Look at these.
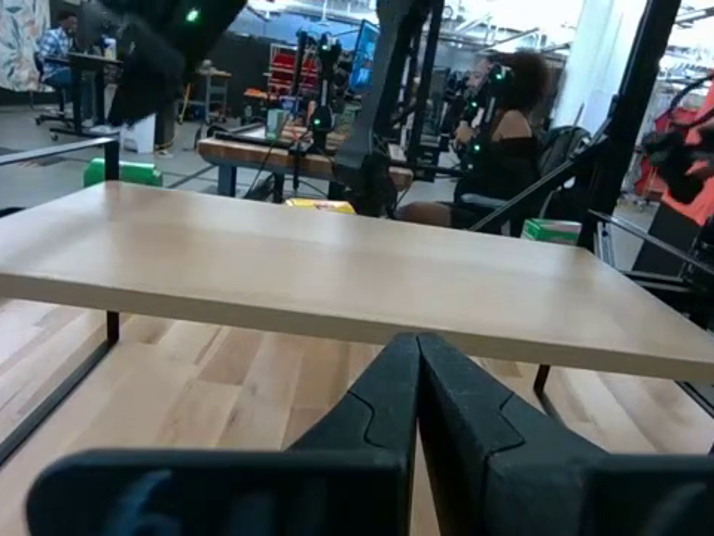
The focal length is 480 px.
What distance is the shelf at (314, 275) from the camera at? 10.4 inches.
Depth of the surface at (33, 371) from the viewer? 15.4 inches.
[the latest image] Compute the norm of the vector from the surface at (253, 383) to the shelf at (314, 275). 7.4 inches.
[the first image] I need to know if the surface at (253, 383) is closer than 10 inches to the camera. No.
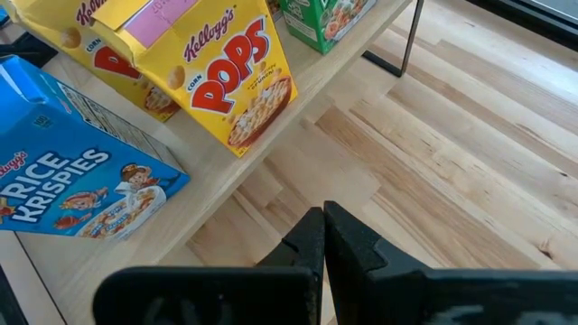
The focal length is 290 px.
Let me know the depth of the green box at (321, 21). 8.5 inches.
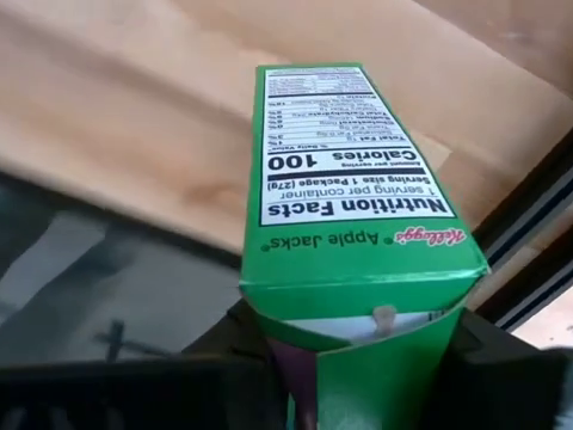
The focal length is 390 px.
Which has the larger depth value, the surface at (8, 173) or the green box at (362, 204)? The surface at (8, 173).
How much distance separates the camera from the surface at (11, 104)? 8.6 inches.
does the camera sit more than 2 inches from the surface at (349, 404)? Yes.
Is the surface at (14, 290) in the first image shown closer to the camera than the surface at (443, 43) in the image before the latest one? Yes.
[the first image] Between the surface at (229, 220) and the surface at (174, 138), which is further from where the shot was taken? The surface at (174, 138).
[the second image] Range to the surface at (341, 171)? 14.5 inches.
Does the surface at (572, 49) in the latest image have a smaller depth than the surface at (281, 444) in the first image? Yes.
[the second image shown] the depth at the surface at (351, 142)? 14.9 inches.
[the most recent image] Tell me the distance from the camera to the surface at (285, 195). 2.9 inches.
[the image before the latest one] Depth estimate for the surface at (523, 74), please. 14.2 inches.
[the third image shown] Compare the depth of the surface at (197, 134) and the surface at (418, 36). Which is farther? The surface at (197, 134).
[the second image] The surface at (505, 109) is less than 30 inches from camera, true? Yes.
